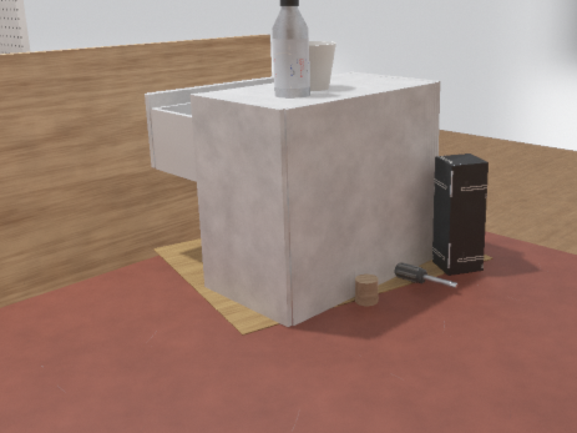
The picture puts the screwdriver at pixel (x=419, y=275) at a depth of 118.1 cm.
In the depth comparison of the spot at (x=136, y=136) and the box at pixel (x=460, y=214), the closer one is the box at pixel (x=460, y=214).
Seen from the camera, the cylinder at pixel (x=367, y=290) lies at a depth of 111.4 cm.
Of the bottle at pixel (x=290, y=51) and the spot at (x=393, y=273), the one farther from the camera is the spot at (x=393, y=273).
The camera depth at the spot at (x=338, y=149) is 105.2 cm.
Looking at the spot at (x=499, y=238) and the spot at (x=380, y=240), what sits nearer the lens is the spot at (x=380, y=240).
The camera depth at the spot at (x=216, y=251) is 117.0 cm.
